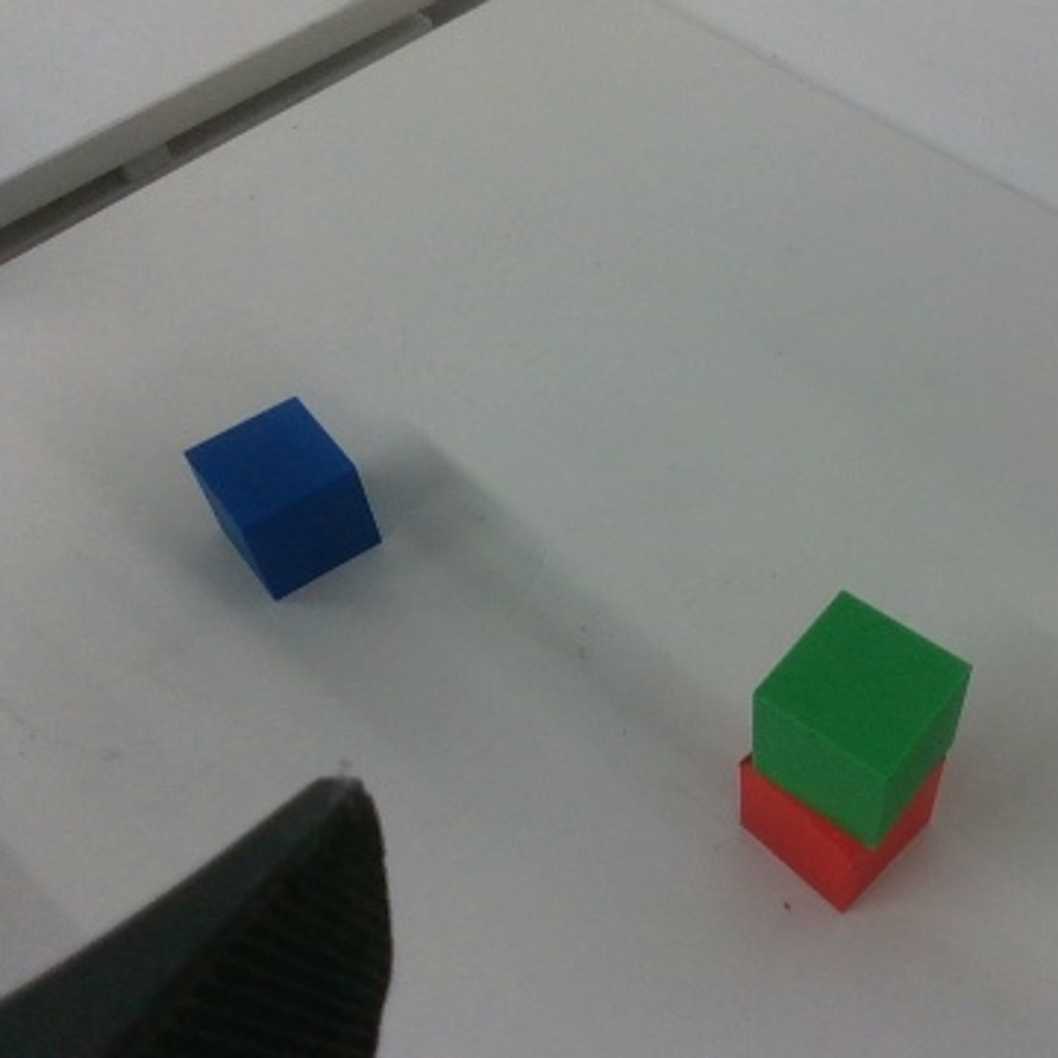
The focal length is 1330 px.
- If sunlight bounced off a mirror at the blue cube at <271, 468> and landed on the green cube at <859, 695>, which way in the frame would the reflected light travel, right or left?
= right
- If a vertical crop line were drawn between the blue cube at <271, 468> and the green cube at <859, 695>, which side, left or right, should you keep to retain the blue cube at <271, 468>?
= left
